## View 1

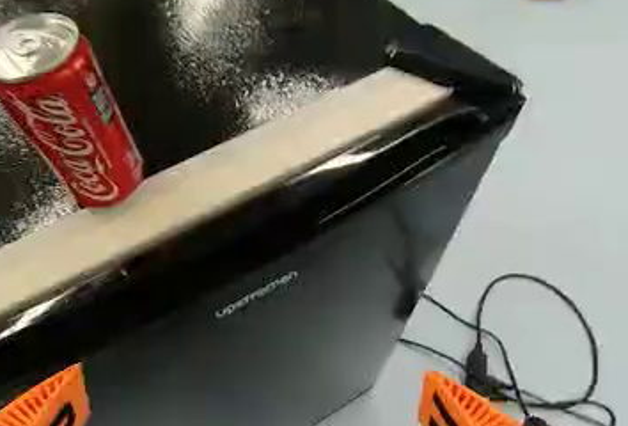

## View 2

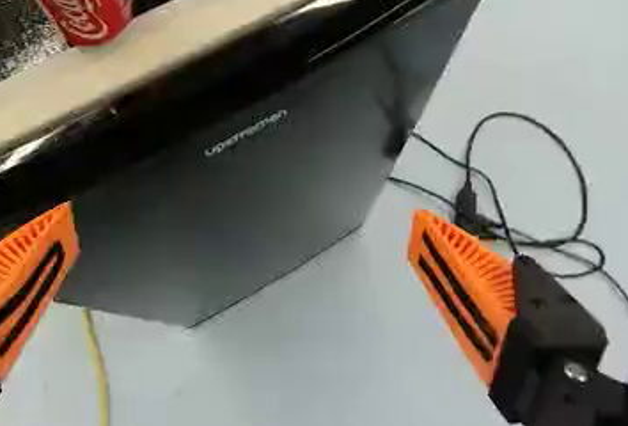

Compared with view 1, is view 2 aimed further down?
Yes
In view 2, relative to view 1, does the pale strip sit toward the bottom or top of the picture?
Top
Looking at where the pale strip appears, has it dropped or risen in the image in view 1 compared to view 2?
Dropped
